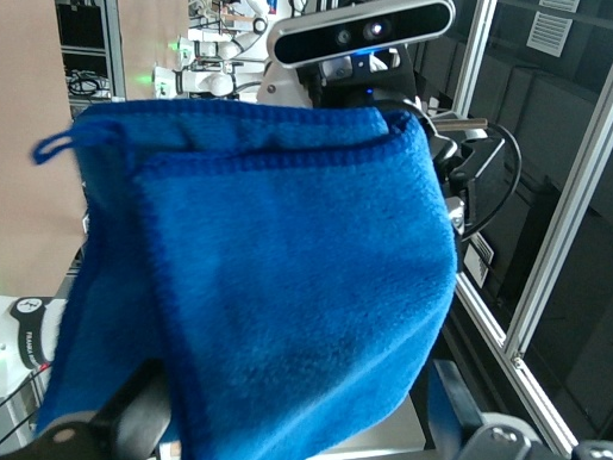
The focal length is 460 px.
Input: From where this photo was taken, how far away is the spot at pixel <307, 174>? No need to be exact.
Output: around 15 centimeters
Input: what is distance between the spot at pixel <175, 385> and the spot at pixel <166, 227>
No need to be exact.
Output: around 4 centimeters
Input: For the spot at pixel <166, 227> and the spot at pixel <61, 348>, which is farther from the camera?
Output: the spot at pixel <61, 348>
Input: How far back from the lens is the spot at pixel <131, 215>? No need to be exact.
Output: around 14 centimeters
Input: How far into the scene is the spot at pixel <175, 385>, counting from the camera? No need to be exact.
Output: around 13 centimeters
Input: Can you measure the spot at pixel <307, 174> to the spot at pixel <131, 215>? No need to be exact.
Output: around 5 centimeters
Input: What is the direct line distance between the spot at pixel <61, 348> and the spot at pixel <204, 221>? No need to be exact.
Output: around 7 centimeters
